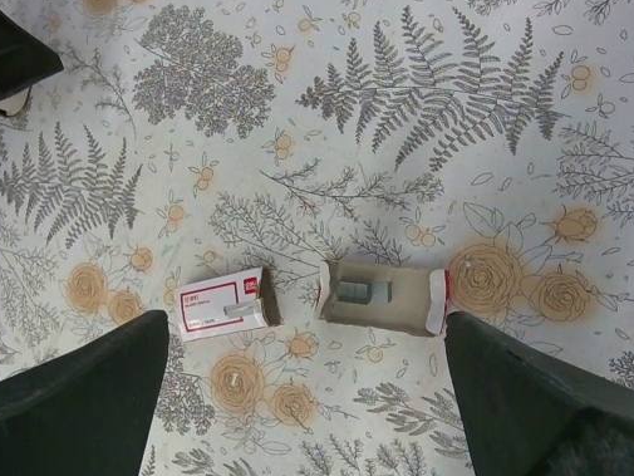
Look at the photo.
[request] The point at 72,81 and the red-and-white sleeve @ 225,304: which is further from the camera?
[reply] the point at 72,81
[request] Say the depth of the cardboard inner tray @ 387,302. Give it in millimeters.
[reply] 294 millimeters
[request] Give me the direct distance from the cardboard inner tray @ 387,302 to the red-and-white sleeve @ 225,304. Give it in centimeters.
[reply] 10 centimeters
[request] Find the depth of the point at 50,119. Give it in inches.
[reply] 16 inches
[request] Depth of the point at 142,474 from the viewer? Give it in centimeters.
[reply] 34 centimeters
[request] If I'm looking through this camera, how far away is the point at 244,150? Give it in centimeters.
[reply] 34 centimeters
